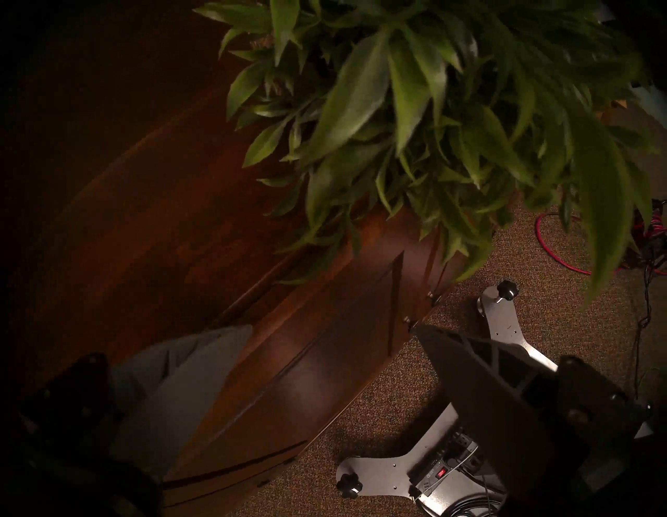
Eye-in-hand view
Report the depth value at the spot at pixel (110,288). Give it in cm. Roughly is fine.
Approximately 16 cm

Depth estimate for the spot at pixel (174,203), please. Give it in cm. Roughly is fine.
Approximately 19 cm

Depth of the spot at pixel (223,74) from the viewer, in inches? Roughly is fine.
Approximately 11 in

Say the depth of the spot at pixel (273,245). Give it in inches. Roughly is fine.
Approximately 6 in

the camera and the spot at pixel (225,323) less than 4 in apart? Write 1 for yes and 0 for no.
0

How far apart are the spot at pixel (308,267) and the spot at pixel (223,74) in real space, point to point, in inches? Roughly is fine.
Approximately 12 in

